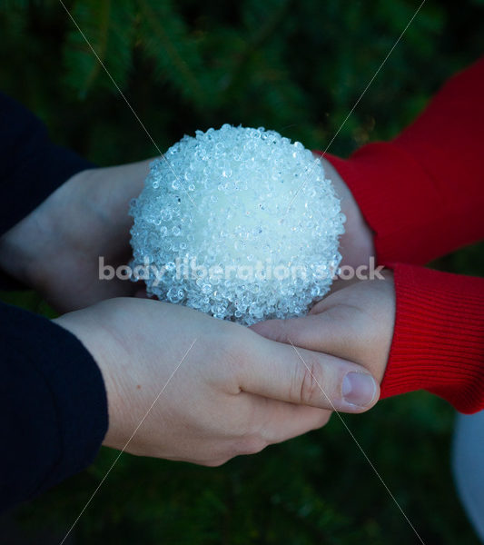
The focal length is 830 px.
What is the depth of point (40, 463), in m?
0.33
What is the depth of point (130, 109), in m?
0.54
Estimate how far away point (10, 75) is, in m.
0.51
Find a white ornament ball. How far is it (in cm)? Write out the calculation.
Pixel: (237, 226)
Edge pixels: (130, 212), (337, 237)
Apparent size = √((337 − 130)² + (237 − 212)²) = 209 px
Real size ≈ 9.8 cm
Distance = focal length × real size ÷ apparent size = 830 × 9.8 ÷ 209 = 38.9 cm
